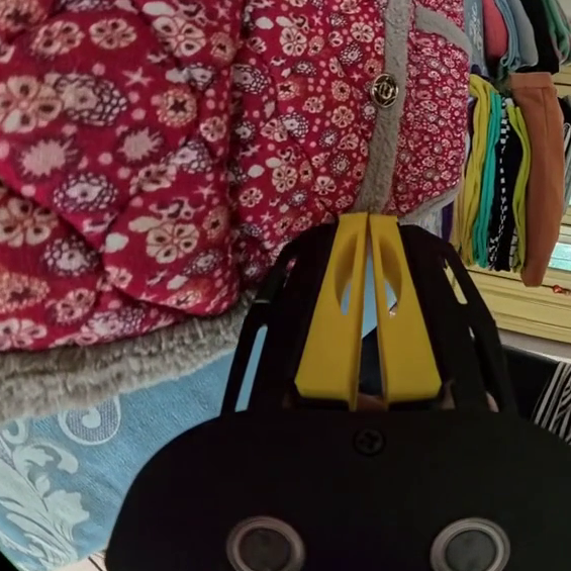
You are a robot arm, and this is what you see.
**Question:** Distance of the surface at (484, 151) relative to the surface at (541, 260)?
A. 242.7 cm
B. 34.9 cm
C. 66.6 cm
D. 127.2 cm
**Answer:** B.

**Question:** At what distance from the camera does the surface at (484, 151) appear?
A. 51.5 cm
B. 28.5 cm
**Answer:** A.

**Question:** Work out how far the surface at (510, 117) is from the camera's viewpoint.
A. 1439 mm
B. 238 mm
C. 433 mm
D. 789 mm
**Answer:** C.

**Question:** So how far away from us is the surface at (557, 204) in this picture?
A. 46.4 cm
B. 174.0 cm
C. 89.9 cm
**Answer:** A.

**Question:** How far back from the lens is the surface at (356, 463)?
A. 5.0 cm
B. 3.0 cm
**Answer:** A.

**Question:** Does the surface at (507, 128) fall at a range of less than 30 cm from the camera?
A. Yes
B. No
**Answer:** B.

